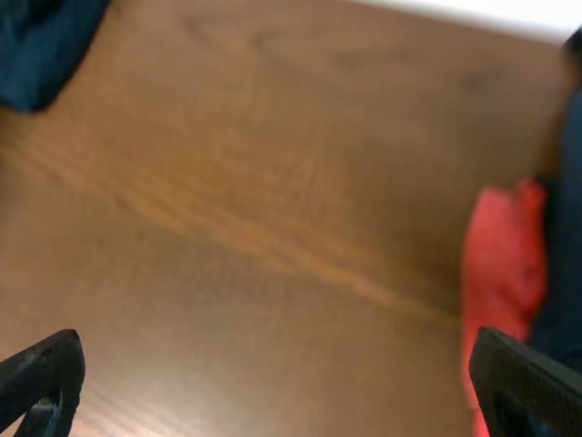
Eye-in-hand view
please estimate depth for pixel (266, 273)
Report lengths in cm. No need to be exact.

35 cm.

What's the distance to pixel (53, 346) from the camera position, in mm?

82 mm.

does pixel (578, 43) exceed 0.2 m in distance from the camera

Yes.

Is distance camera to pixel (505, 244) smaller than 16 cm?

No.

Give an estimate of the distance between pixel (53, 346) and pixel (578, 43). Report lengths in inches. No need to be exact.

21 in.

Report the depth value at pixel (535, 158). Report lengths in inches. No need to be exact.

15 in.

